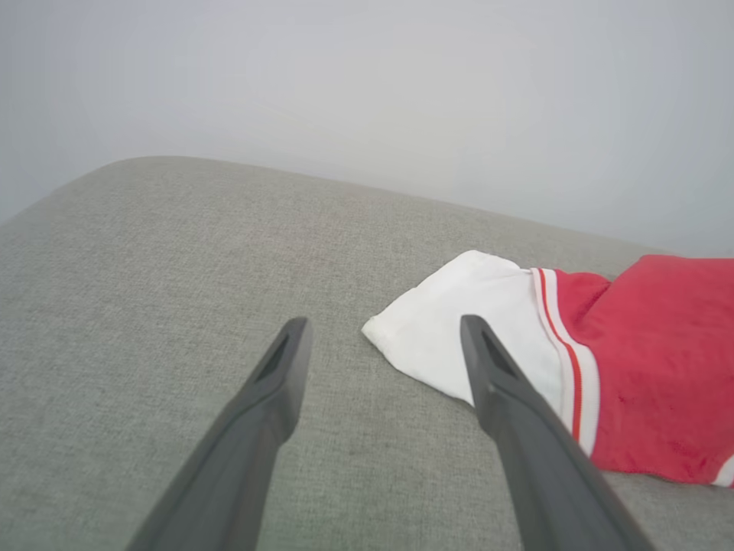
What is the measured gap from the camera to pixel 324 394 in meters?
0.199

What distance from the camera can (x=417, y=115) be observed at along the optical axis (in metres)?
0.525

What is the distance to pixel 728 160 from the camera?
1.635 feet

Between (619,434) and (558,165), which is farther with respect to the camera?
(558,165)

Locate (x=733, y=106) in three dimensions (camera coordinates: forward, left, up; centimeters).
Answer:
(45.4, -49.6, 22.9)

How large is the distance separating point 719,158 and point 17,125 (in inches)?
43.23

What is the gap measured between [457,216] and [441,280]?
0.428 feet

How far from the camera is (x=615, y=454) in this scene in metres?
0.176

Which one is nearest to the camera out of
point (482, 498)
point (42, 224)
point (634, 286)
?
point (482, 498)

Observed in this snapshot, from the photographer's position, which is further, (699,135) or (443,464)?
(699,135)

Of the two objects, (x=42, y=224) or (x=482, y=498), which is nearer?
(x=482, y=498)

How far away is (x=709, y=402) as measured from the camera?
177 mm

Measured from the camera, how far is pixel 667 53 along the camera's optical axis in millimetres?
428

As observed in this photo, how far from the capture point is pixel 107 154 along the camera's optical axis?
2.066 feet

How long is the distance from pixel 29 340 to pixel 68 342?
0.070 ft

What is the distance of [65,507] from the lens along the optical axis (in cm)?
15.4

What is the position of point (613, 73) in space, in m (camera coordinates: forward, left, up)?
(0.453, -0.319, 0.262)

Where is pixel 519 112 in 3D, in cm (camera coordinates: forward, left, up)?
(50.3, -21.1, 22.6)

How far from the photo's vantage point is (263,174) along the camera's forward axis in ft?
1.350

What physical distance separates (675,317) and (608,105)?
40.3 cm

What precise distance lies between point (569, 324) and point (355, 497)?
152mm

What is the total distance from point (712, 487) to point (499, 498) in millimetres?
119

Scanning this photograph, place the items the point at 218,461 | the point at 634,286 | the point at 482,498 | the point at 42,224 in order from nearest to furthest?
the point at 218,461 < the point at 482,498 < the point at 634,286 < the point at 42,224
